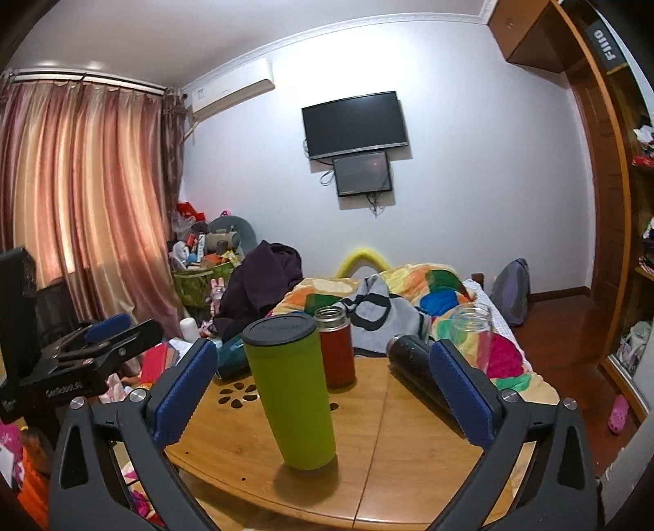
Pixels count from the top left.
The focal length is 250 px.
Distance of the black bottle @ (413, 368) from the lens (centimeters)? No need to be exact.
Approx. 34 cm
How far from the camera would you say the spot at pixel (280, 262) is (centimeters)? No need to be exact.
Approx. 124 cm
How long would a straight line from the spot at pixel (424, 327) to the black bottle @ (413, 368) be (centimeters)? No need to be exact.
Approx. 32 cm
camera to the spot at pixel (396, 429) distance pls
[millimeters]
Approx. 272 mm
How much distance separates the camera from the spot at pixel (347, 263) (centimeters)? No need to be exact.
Approx. 198 cm
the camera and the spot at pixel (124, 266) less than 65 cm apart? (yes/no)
No
